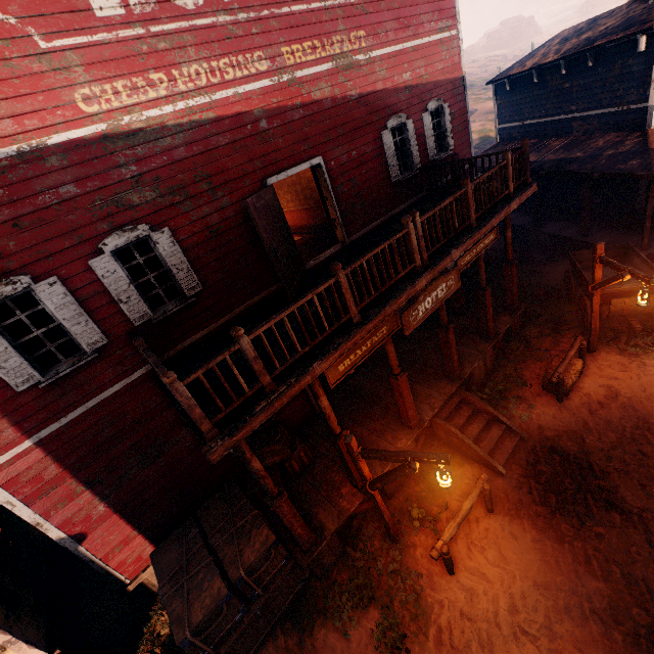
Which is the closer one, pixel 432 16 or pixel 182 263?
pixel 182 263

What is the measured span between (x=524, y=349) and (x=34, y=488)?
12.7 m

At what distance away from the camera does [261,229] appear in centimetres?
637

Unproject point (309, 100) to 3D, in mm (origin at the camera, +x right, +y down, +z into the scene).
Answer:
(-422, -5343, 7719)

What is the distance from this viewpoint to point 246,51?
21.9 ft

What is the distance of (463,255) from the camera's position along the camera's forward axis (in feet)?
23.8

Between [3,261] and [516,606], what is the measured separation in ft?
33.3

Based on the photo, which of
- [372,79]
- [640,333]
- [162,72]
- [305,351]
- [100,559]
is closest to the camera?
[305,351]

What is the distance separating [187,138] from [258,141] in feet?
5.01

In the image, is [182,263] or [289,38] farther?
[289,38]

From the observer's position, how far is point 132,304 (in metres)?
6.20

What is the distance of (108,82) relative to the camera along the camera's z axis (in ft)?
17.8

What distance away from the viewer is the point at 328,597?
259 inches

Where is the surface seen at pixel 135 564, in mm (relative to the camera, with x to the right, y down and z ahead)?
(-4262, 5285, 7273)

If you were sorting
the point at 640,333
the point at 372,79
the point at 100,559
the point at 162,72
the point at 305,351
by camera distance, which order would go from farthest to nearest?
the point at 640,333, the point at 372,79, the point at 100,559, the point at 162,72, the point at 305,351

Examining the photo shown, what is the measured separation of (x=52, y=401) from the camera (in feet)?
18.9

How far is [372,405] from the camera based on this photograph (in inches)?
367

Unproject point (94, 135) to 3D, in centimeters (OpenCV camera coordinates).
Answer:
(-386, -318, 543)

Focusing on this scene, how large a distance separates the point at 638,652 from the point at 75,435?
384 inches

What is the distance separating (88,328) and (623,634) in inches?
394

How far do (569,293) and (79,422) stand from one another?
14505mm

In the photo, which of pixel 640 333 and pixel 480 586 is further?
pixel 640 333

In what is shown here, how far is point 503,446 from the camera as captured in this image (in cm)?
793
